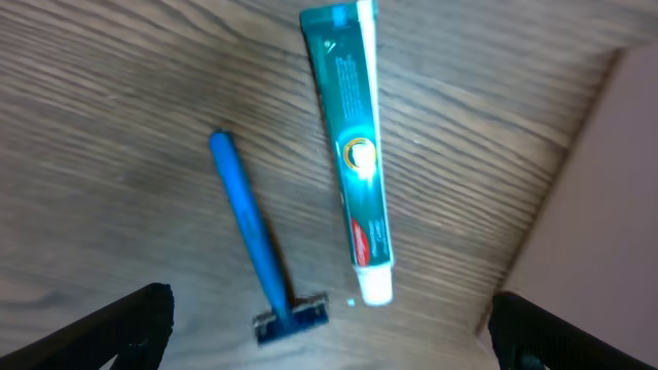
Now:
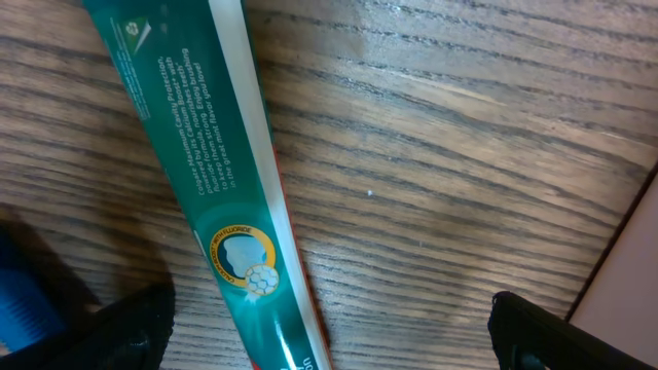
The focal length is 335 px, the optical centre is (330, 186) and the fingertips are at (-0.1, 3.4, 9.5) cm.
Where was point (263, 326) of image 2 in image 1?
[364, 192]
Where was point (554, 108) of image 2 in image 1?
[514, 108]
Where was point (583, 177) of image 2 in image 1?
[530, 148]
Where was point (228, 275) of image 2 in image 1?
[351, 164]
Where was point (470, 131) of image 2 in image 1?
[470, 114]
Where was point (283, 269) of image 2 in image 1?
[377, 165]
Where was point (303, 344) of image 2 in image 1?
[381, 208]
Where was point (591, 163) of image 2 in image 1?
[534, 141]
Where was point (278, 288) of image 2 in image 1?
[374, 174]
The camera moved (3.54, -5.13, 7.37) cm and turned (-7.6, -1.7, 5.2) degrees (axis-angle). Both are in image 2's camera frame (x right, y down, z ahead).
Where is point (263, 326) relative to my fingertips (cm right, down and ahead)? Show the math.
Same point in image 1: (364, 192)
Lens distortion: small
Without the rotation = (364, 192) rotated by (7.6, 1.7, -5.2) degrees = (373, 144)
Shift in y = 144 − 326 = -182 px
Pixels from centre = 144 − 186 = -42 px
Depth = (focal length × move down − pixels from centre × move ahead) / shift = (335 × (-5.13) − (-42) × 7.37) / (-182) = (-1718.55 − (-309.54)) / (-182) = -1409.01 / (-182) = 7.7 cm
Right of the camera = (x − centre x) × depth / focal length = (263 − 330) × 7.7 / 335 = -1.5 cm
Down from the camera = (y − centre y) × depth / focal length = (326 − 186) × 7.7 / 335 = 3.2 cm
Offset = (right, down, depth) − fingertips = (-1.5, 3.2, 7.7) − (-0.1, 3.4, 9.5) = (-1.4, -0.2, -1.8) cm
Would the fingertips close on that exact spot? yes
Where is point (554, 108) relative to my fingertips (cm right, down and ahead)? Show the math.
Same point in image 1: (514, 108)
Lens distortion: small
Without the rotation = (514, 108) rotated by (7.6, 1.7, -5.2) degrees = (525, 39)
Shift in y = 39 − 108 = -69 px
Pixels from centre = 39 − 186 = -147 px
Depth = (focal length × move down − pixels from centre × move ahead) / shift = (335 × (-5.13) − (-147) × 7.37) / (-69) = (-1718.55 − (-1083.39)) / (-69) = -635.16 / (-69) = 9.2 cm
Right of the camera = (x − centre x) × depth / focal length = (554 − 330) × 9.2 / 335 = 6.2 cm
Down from the camera = (y − centre y) × depth / focal length = (108 − 186) × 9.2 / 335 = -2.1 cm
Offset = (right, down, depth) − fingertips = (6.2, -2.1, 9.2) − (-0.1, 3.4, 9.5) = (6.3, -5.5, -0.3) cm
Would the fingertips close on that exact spot? no
